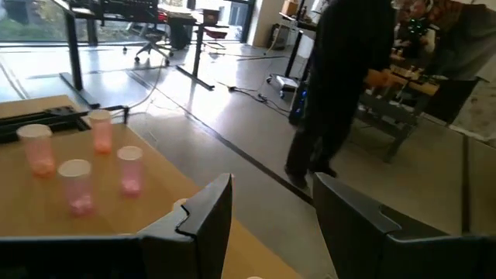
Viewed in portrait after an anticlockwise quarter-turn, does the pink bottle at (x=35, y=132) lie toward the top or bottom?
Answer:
bottom
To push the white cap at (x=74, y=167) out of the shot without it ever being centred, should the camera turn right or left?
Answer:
right
